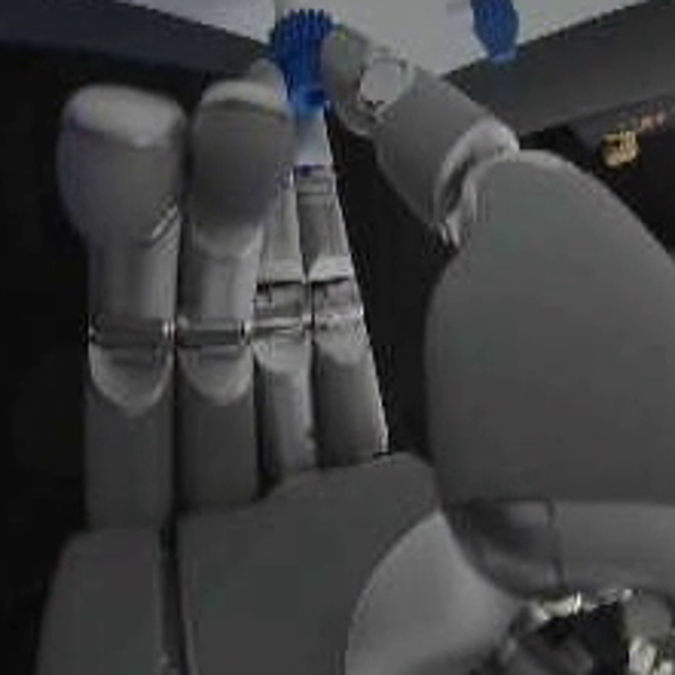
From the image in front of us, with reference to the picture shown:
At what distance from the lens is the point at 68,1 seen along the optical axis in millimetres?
101

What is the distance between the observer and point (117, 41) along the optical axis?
0.138m

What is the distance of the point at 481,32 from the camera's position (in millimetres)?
143

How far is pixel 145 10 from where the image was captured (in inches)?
4.67

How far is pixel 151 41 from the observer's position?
14.1 cm

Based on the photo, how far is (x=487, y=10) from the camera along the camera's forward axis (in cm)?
13.7

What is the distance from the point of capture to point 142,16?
0.122 meters
